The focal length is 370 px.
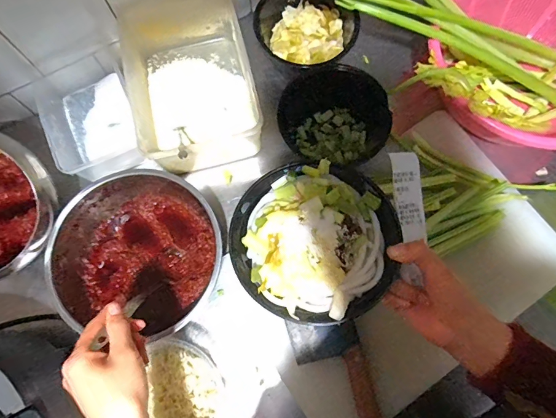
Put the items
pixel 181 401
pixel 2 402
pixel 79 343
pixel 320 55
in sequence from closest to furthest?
1. pixel 79 343
2. pixel 2 402
3. pixel 181 401
4. pixel 320 55

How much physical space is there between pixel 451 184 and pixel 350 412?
14.76 inches

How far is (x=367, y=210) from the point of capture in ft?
1.26

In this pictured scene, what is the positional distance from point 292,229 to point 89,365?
0.22 meters

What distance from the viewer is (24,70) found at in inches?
24.19

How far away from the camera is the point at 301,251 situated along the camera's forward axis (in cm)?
34.7

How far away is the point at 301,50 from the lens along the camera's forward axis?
0.65 meters

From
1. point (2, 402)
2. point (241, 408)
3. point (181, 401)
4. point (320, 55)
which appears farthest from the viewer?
point (320, 55)

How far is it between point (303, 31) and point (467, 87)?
0.30 metres

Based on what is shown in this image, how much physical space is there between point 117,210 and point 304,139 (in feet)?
1.09

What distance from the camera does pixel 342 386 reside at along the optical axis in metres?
0.53

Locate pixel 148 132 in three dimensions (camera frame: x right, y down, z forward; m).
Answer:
(-0.204, -0.121, 0.596)

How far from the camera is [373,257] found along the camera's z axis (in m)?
0.38

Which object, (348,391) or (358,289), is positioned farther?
(348,391)

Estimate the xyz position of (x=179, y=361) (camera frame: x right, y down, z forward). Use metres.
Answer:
(-0.136, 0.210, 0.517)

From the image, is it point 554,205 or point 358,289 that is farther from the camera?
point 554,205

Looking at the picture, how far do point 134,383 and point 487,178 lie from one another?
22.83 inches

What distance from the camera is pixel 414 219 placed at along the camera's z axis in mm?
406

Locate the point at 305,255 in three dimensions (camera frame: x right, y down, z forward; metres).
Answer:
(0.026, 0.044, 0.347)

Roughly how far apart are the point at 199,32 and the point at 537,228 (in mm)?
670

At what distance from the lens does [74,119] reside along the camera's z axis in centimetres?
67.8

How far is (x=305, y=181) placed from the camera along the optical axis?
38.7cm

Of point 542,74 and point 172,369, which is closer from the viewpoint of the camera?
point 172,369
